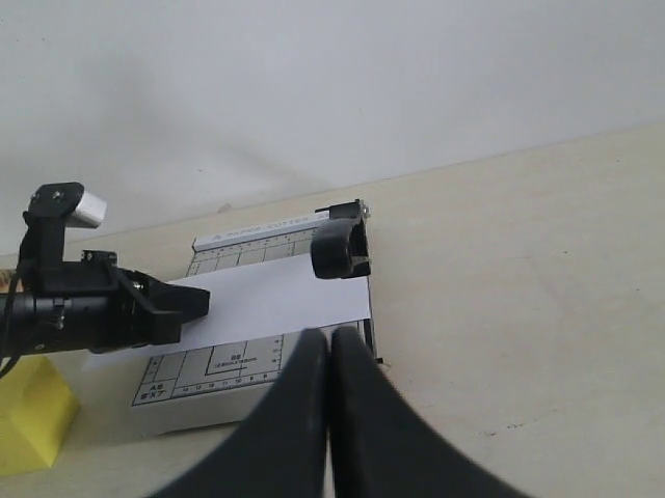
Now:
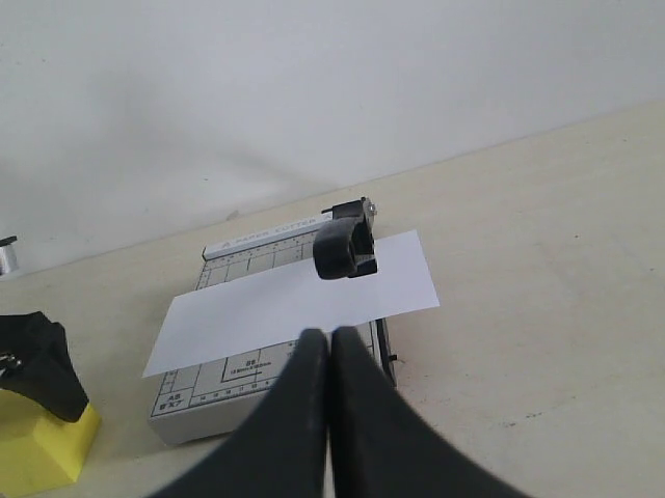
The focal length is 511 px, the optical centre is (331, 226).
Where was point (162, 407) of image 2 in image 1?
[144, 396]
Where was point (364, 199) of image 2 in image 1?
[358, 201]
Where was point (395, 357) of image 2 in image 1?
[381, 360]
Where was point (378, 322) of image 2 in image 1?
[365, 323]
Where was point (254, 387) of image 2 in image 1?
[238, 382]
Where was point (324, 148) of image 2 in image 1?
[321, 148]
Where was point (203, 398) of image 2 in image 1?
[185, 390]
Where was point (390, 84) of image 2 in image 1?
[391, 88]
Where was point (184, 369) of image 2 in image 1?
[168, 360]
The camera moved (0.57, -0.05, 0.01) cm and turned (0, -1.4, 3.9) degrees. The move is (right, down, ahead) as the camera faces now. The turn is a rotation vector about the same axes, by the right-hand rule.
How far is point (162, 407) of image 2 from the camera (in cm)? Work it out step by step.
Match in image 1: (144, 396)
Lens distortion: small
Without the rotation = (144, 396) rotated by (0, 1.4, -3.9) degrees = (170, 406)
Parallax in x = 170 - 162 = 8 px, too small to triangulate
Depth: about 38.9 cm
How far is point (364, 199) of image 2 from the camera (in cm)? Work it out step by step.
Match in image 1: (358, 201)
Lens distortion: small
Without the rotation = (358, 201) rotated by (0, 1.4, -3.9) degrees = (369, 199)
Parallax in x = 369 - 364 = 5 px, too small to triangulate
Depth: about 55.4 cm
